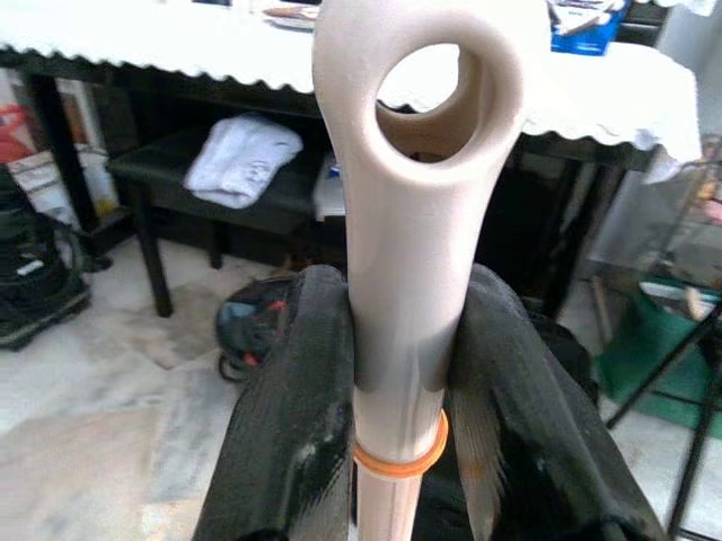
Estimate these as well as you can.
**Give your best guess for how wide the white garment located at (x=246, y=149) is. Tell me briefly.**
Approximately 213 millimeters.

